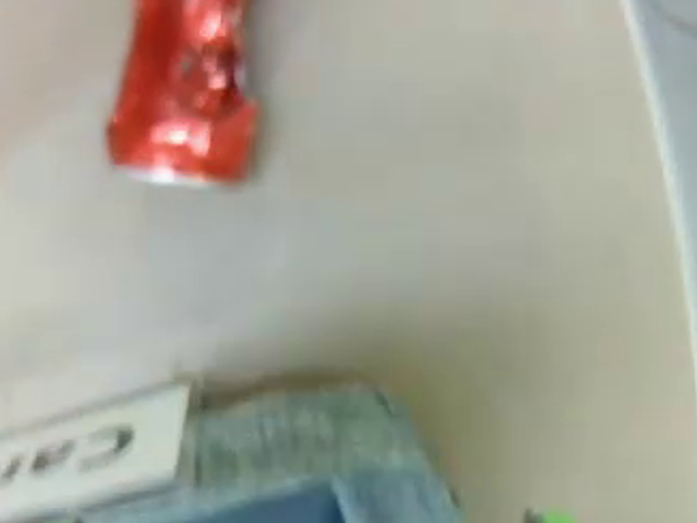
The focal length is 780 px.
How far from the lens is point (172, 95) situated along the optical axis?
26.9cm

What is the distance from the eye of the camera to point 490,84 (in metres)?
0.32

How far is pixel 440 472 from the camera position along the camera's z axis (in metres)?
0.32

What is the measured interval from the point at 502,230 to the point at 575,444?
99 mm

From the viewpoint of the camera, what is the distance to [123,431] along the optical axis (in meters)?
0.29

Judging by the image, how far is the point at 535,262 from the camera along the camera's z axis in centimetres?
32.2

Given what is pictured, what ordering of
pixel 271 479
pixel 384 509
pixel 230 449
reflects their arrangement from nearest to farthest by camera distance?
pixel 271 479
pixel 230 449
pixel 384 509

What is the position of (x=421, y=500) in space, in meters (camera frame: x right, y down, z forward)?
(0.025, 0.080, 0.254)

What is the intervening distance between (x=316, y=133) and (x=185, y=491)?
15.3cm

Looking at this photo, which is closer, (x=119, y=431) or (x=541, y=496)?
(x=119, y=431)

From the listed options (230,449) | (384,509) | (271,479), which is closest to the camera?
(271,479)

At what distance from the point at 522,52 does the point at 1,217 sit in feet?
0.76

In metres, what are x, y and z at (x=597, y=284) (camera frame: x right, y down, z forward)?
(0.107, 0.009, 0.324)

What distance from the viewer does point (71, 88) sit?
1.015 feet

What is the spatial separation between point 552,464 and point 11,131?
27.4 cm

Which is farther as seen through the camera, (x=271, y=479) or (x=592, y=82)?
(x=592, y=82)

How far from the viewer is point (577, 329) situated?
32.4cm

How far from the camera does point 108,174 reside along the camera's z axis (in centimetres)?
31.2

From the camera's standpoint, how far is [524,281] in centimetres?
32.2

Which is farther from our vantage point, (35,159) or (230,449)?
(35,159)

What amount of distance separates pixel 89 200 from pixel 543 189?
0.19 m

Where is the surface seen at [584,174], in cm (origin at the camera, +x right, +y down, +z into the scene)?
(10.1, -3.8, 32.2)

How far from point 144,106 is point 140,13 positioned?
38mm
